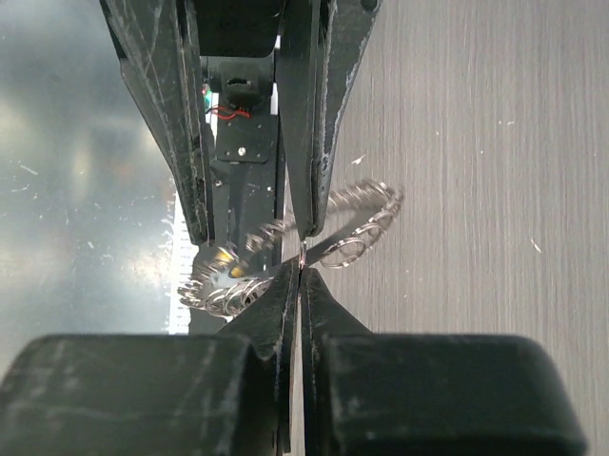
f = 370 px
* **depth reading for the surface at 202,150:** 11.1 centimeters.
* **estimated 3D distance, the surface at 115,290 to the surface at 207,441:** 49.7 centimeters.
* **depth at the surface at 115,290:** 46.5 centimeters.
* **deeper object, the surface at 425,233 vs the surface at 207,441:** The surface at 425,233.
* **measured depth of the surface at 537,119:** 56.2 centimeters.
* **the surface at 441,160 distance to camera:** 53.6 centimeters.
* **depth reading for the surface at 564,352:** 54.0 centimeters.
